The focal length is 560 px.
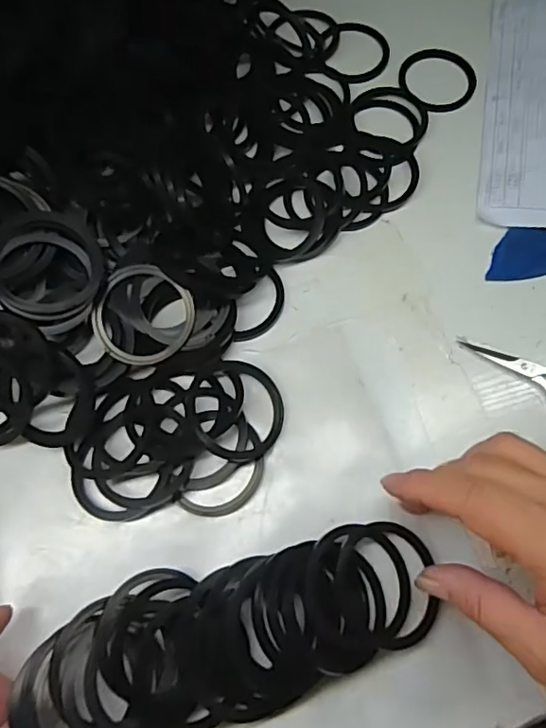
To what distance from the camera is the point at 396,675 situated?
28.0 centimetres

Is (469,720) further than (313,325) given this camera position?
No

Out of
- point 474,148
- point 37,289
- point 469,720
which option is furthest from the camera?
point 474,148

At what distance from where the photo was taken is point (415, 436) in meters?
0.316

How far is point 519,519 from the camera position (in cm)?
21.8

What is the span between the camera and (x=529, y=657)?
22.4cm

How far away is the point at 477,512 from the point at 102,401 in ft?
0.675

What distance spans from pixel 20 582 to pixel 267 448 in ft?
0.469

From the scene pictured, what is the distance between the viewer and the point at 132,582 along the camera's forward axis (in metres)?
0.286

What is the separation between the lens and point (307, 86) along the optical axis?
14.94 inches

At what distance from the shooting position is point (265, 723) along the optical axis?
28.0cm

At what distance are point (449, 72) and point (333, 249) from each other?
6.66 inches

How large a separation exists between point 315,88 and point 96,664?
363 mm

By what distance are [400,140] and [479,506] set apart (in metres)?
0.252

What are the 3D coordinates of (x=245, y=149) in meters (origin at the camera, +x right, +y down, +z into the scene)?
(-0.018, -0.146, 0.370)

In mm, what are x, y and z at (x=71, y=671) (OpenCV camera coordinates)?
(-89, 137, 271)

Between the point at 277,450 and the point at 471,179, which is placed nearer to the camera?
the point at 277,450

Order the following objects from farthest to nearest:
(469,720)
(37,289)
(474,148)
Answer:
(474,148), (37,289), (469,720)

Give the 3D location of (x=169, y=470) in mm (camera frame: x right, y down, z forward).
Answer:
(-55, 56, 311)

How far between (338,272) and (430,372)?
0.281ft

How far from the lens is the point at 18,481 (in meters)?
0.322

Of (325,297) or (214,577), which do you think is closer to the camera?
(214,577)

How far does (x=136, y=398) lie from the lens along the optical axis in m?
0.325
